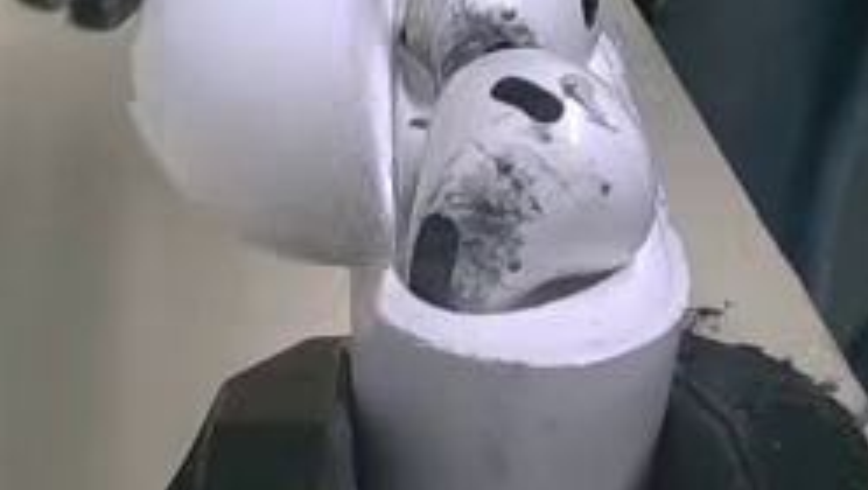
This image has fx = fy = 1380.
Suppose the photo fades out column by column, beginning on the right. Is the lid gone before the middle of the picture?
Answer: No
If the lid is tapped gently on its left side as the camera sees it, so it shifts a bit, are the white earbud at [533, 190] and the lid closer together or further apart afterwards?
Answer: Closer together
